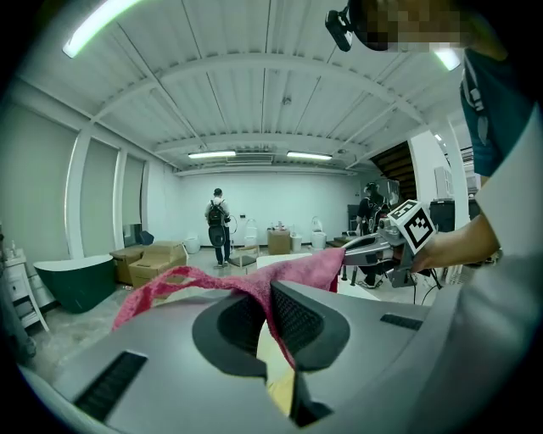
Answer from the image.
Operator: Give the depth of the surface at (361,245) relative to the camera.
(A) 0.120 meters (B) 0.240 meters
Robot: B
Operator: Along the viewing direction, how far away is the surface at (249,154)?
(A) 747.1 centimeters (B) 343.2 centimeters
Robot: B
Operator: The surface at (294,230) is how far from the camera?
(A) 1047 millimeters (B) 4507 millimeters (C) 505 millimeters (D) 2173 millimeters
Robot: B
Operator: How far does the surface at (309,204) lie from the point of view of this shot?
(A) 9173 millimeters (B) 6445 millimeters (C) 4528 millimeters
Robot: C
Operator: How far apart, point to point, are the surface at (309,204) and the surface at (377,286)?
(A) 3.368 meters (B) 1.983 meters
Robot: A
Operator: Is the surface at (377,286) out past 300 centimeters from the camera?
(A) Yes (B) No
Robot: B
